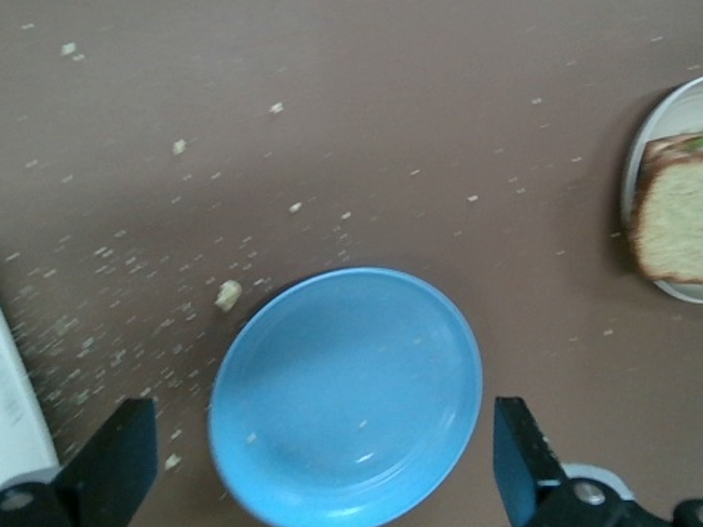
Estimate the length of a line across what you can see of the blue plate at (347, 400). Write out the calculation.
Physical size: about 19.6 cm
Edge pixels: (212, 401), (480, 401)
Size in the image = 480 - 212 = 268 px
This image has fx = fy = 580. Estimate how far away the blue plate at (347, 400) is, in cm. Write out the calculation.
Depth = focal length * physical size / size in the image = 580 * 19.6 / 268 = 42.4 cm
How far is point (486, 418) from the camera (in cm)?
46.6
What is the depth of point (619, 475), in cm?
51.5
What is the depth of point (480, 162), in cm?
43.7
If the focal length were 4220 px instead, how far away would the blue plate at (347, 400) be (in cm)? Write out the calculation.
Depth = focal length * physical size / size in the image = 4220 * 19.6 / 268 = 308.6 cm
